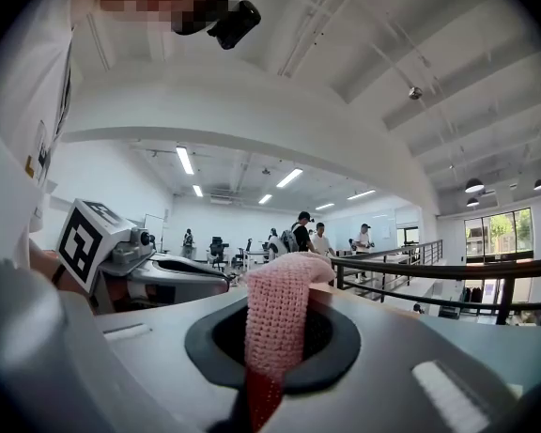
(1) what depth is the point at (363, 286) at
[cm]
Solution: Maybe 110 centimetres.
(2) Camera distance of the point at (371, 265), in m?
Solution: 1.05 metres or so.
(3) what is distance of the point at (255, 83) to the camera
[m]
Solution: Depth: 1.39 metres.
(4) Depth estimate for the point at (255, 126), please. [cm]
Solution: The point at (255, 126) sits about 134 centimetres away.
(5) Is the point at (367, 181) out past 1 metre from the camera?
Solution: Yes.
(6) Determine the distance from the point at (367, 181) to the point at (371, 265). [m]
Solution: Around 1.66 metres, point to point.
